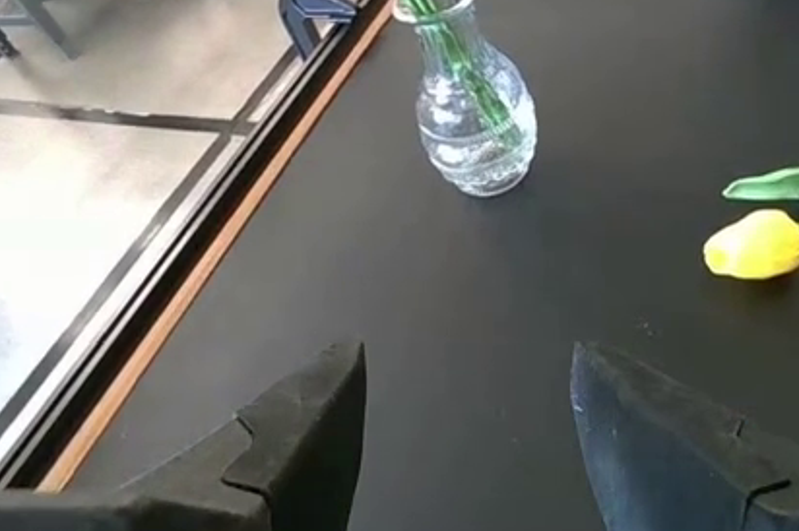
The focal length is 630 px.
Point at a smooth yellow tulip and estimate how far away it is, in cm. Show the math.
Location: (757, 249)
Edge pixels: (755, 212), (755, 278)
Span in pixels = 278 − 212 = 66 px
Physical span ≈ 3.3 cm
Distance from the camera = focal length × physical span ÷ span in pixels = 630 × 3.3 ÷ 66 = 31.5 cm
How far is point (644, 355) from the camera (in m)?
0.312
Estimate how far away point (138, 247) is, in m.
2.004
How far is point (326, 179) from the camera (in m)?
0.483
